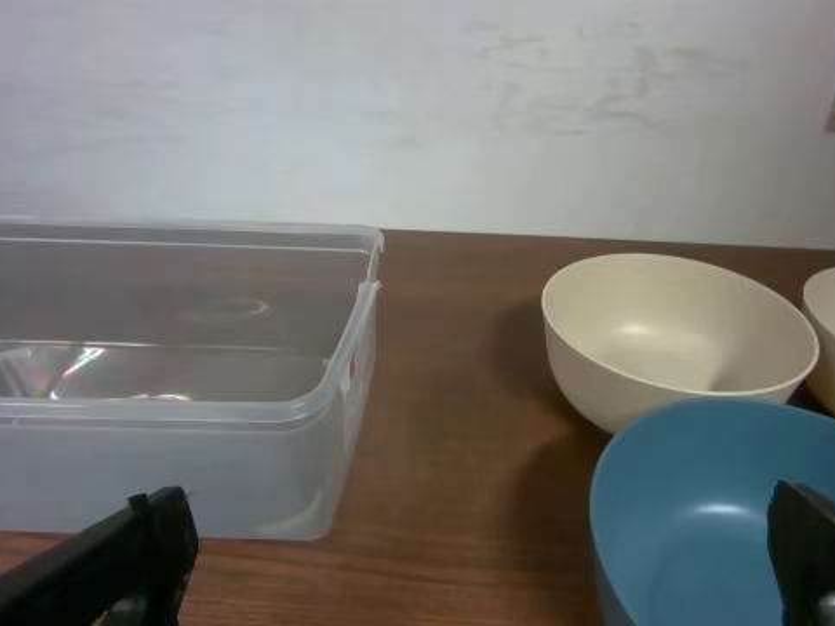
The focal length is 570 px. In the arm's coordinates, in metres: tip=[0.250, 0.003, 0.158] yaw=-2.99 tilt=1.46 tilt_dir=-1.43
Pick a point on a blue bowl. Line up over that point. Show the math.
Blue bowl: at (693, 466)
Going straight down, the gripper lands: below the image
Gap right in the image ≈ 0.119 m
Gap up in the image ≈ 0.143 m
Image right, in the arm's axes = (cos(yaw), sin(yaw)) = (cos(-2.99), sin(-2.99)) = (-0.989, -0.151)
Image up, in the arm's axes = (-sin(yaw), cos(yaw)) = (0.151, -0.989)
Move = gap right · image right + gap up · image up = 0.119 · (-0.989, -0.151) + 0.143 · (0.151, -0.989) = (-0.096, -0.159) m
Goal = tip + move = (0.250, 0.003) + (-0.096, -0.159) = (0.154, -0.156) m
Length of the move = √((-0.096)² + (-0.159)²) = 0.186 m
Lined up to begin with (within 0.02 m)? 0.186 ≥ 0.02, so no
